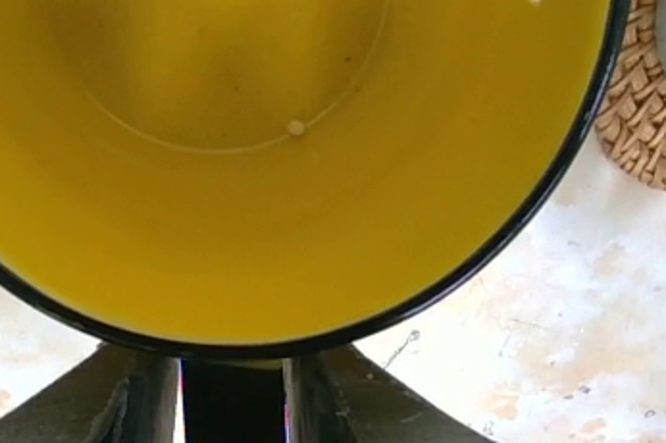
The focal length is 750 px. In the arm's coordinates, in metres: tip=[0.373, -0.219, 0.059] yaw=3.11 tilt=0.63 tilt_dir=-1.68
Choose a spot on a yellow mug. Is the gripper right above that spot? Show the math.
Yellow mug: pixel (231, 39)
Spot straight below the gripper: (232, 309)
Offset right in the image ≈ 0.001 m
Offset up in the image ≈ 0.052 m
Image right, in the arm's axes = (cos(yaw), sin(yaw)) = (cos(3.11), sin(3.11)) = (-1.000, 0.032)
Image up, in the arm's axes = (-sin(yaw), cos(yaw)) = (-0.032, -1.000)
Move = offset right × image right + offset up × image up = 0.001 × (-1.000, 0.032) + 0.052 × (-0.032, -1.000) = (-0.003, -0.052) m
Goal = tip + move = (0.373, -0.219) + (-0.003, -0.052) = (0.370, -0.271) m
Length of the move = √((-0.003)² + (-0.052)²) = 0.052 m
Lined up (within 0.02 m)? 0.052 ≥ 0.02, so no
